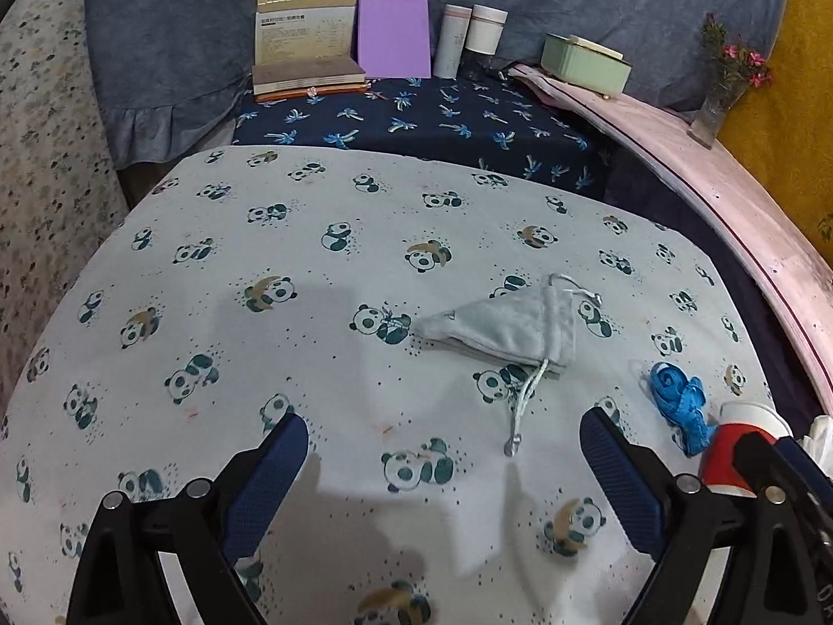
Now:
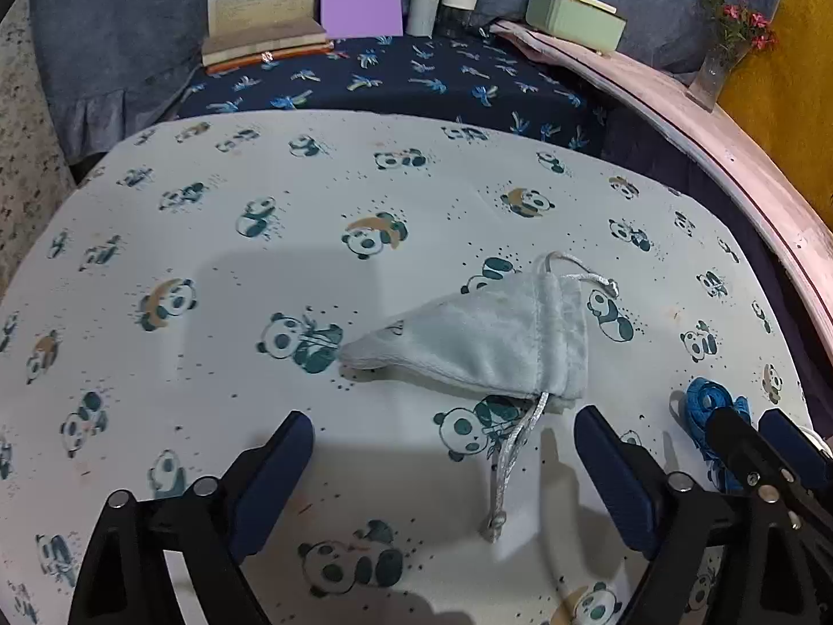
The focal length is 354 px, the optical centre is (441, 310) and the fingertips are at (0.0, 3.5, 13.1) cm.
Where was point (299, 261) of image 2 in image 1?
[375, 271]
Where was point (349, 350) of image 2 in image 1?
[420, 325]
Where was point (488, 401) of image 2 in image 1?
[508, 368]
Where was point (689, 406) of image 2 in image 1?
[653, 383]
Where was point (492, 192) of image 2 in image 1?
[511, 229]
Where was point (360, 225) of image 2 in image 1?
[417, 248]
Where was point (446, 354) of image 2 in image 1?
[483, 332]
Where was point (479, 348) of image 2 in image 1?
[504, 330]
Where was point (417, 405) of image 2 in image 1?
[462, 366]
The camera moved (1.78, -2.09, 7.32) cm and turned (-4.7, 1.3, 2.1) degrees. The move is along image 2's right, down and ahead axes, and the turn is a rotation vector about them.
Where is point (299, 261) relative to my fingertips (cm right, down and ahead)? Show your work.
Same point in image 1: (375, 271)
Lens distortion: too large to triangulate
Depth ≈ 16.3 cm
Right of the camera ≈ -6.9 cm
Down from the camera ≈ -2.4 cm
From the fingertips = (right, down, depth) - fingertips = (-6.9, -2.4, 16.3) - (0.0, 3.5, 13.1) = (-6.9, -5.9, 3.2) cm
Between the fingers? no
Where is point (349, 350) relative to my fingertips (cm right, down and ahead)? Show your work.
Same point in image 1: (420, 325)
Lens distortion: small
With the camera's turn undone = (420, 325) rotated by (4.7, -1.3, -2.1) degrees = (412, 297)
Disparity in x = 412 - 349 = 63 px
Pixels from centre = 412 - 441 = -29 px
Depth = (focal length · move right - pixels from centre · move ahead) / disparity = (354 · 1.78 - (-29) · 7.32) / 63 = (630.12 - (-212.28)) / 63 = 842.4 / 63 = 13.4 cm
Right of the camera = (x - centre x) · depth / focal length = (349 - 441) · 13.4 / 354 = -3.5 cm
Down from the camera = (y - centre y) · depth / focal length = (350 - 310) · 13.4 / 354 = 1.5 cm
From the fingertips = (right, down, depth) - fingertips = (-3.5, 1.5, 13.4) - (0.0, 3.5, 13.1) = (-3.5, -2.0, 0.3) cm
Between the fingers? maybe
